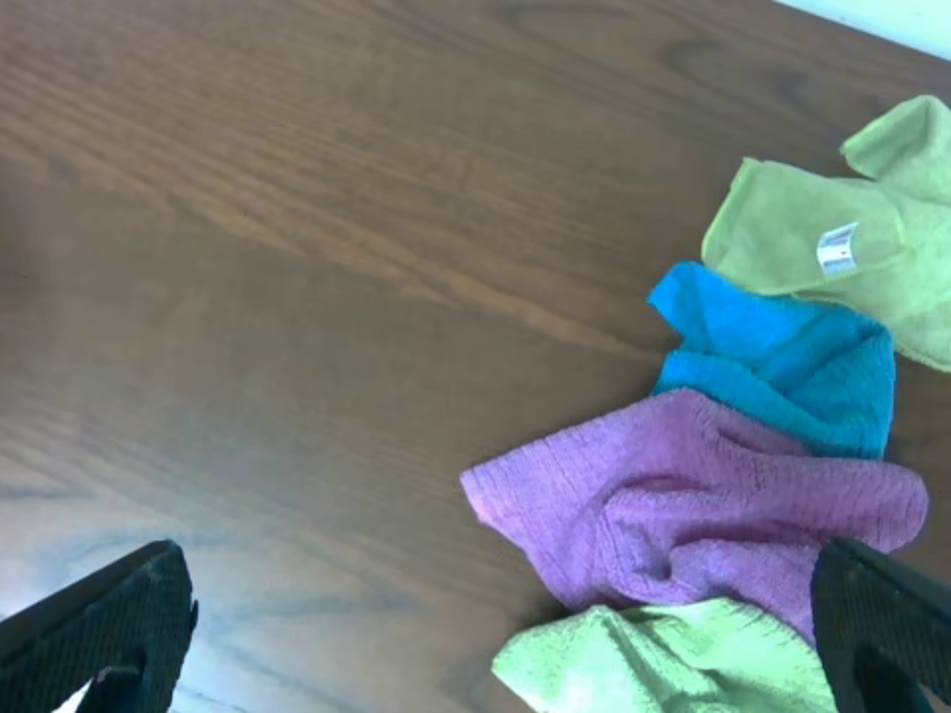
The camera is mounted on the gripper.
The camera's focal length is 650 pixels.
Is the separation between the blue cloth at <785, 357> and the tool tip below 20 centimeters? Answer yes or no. no
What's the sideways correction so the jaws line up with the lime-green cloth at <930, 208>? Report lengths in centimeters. 28 to the right
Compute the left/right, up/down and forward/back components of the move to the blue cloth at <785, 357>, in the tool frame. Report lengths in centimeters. 19 to the right; 10 down; 30 forward
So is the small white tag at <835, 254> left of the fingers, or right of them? right
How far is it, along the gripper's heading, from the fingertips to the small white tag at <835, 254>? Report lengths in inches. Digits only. 13
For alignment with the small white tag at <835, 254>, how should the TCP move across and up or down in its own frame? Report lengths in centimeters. 22 to the right; 4 down
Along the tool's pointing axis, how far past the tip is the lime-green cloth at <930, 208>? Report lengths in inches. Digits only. 14
